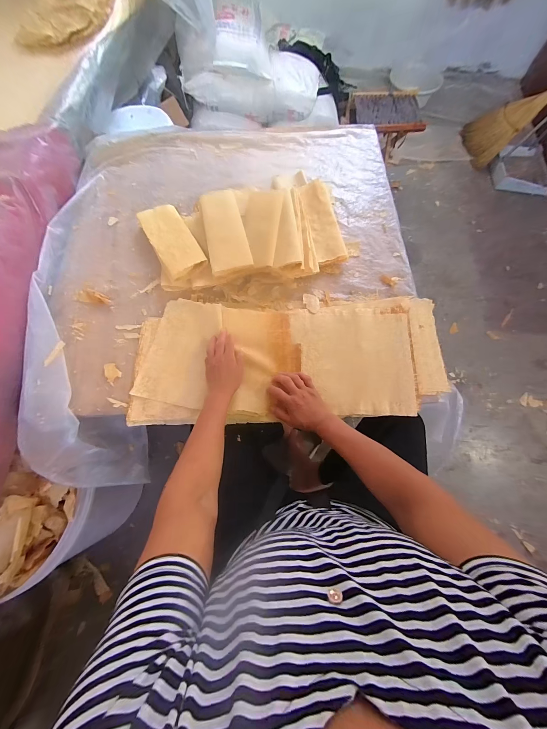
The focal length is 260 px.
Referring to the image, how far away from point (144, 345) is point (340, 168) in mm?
852

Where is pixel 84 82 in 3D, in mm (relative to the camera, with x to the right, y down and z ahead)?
(-594, -889, 821)

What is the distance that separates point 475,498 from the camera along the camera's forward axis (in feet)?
3.277

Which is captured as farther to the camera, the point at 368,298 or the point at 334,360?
the point at 368,298

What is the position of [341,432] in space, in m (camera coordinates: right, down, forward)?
(0.135, 0.134, 0.519)

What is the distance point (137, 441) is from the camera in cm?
71.6

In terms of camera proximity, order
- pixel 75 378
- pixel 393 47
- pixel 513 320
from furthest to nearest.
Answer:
pixel 393 47 → pixel 513 320 → pixel 75 378

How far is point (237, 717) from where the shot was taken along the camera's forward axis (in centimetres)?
15.1

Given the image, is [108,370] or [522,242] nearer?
[108,370]

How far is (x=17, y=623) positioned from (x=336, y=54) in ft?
11.130

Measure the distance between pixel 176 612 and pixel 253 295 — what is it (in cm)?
63.5

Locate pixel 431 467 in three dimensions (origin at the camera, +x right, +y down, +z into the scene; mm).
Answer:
(457, 299, 752)

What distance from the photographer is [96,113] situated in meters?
0.901

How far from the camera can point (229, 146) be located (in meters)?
0.896

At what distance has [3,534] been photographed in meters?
0.585

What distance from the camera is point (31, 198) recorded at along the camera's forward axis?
69.7 centimetres

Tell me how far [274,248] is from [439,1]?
2.191 m

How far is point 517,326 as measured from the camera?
1239 mm

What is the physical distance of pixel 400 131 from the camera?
124.3cm

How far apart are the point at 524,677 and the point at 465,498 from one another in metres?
1.099

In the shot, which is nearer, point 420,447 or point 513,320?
point 420,447

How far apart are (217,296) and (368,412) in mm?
494

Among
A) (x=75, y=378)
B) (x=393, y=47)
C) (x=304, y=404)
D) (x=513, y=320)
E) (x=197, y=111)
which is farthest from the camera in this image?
(x=393, y=47)
